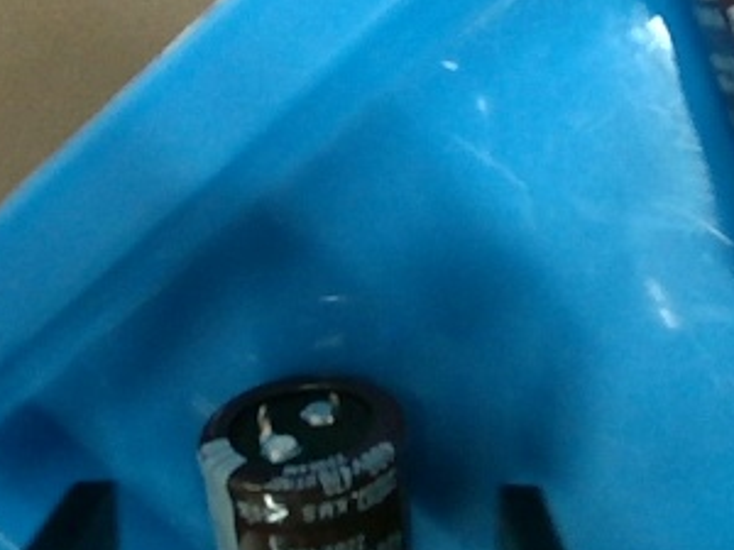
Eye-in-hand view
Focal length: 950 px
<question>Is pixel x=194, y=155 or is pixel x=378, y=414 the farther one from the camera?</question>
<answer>pixel x=378, y=414</answer>
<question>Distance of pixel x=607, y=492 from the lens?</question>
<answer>16.1cm</answer>
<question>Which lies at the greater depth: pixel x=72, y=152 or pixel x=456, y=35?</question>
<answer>pixel x=456, y=35</answer>
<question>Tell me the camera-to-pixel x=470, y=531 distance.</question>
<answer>16.5cm</answer>
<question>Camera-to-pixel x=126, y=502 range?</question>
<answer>16.4cm</answer>
